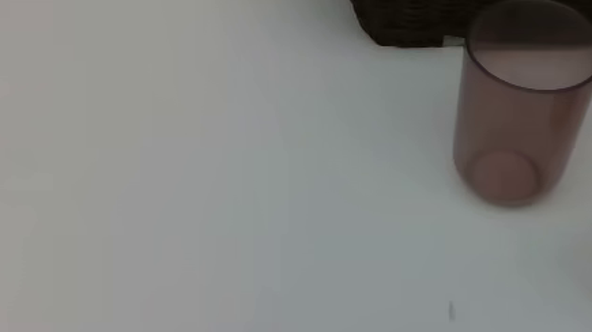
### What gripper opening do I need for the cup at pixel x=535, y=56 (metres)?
0.063

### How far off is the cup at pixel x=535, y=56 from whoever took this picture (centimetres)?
40.7

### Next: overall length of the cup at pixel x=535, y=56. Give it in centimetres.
11.0

